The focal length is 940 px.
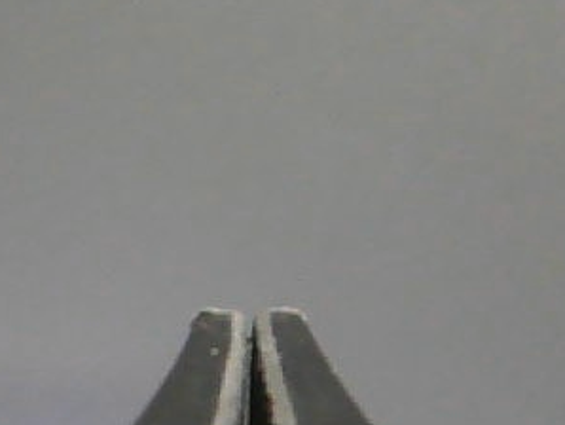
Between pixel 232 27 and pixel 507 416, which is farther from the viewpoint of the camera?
pixel 507 416

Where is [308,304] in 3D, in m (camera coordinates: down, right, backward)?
(0.046, 0.012, -0.469)

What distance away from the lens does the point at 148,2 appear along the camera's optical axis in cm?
39.3

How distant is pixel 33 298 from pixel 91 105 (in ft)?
0.355

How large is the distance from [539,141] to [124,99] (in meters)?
0.191

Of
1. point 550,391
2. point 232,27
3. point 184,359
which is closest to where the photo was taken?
point 184,359

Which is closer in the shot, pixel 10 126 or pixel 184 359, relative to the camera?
pixel 184 359

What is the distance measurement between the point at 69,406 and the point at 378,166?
0.676 ft

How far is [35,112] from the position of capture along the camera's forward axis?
1.358 feet

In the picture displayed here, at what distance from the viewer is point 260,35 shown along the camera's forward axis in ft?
1.320

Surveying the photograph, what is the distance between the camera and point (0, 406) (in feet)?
1.609

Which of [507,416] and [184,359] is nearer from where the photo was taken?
[184,359]

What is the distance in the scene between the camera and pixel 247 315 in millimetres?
470

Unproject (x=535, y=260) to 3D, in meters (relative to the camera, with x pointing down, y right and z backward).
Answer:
(0.023, 0.123, -0.463)

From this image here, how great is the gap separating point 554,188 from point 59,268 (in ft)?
0.784

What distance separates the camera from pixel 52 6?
0.391 m

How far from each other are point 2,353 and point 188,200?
12.9 cm

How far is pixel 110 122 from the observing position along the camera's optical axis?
1.372 feet

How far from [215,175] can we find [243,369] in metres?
0.326

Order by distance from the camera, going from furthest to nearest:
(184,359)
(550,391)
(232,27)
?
(550,391), (232,27), (184,359)

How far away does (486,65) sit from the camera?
1.360ft

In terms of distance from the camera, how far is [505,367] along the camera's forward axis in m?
0.493

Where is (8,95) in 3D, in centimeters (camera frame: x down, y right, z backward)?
(-5.2, -12.2, -41.0)
